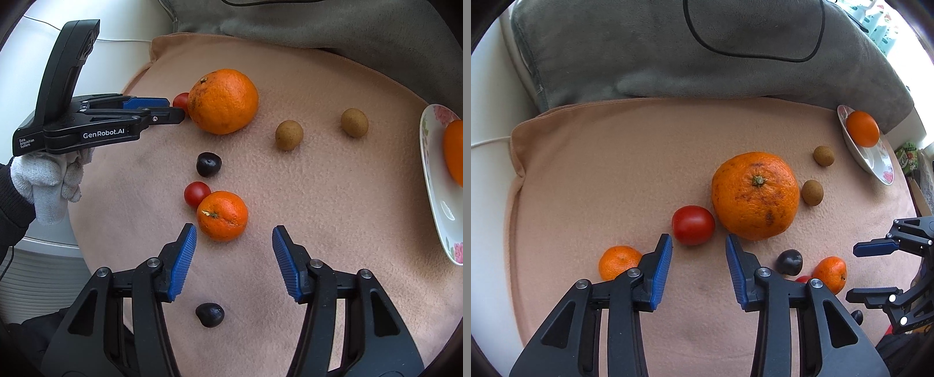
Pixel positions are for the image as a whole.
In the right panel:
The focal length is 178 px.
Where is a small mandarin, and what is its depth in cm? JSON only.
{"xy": [618, 261], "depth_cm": 10.4}
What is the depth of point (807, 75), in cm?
15.4
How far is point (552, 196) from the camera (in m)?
0.13
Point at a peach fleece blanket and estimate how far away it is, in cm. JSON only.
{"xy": [616, 174], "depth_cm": 15.3}
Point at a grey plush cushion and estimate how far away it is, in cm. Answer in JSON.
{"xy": [673, 58], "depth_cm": 14.8}
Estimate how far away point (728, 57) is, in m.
0.15
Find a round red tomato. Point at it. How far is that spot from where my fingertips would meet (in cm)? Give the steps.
Where the fingertips would meet: at (698, 238), depth ≈ 13.1 cm
Round red tomato: at (693, 224), depth ≈ 12.3 cm
Forward = object depth − fingertip depth = 12.3 − 13.1 = -0.8 cm
Right of the fingertips ≈ -0.4 cm
Down from the fingertips ≈ -1.2 cm
Total distance = √(forward² + right² + down²) = √((-0.8)² + (-0.4)² + (-1.2)²) = 1.5 cm
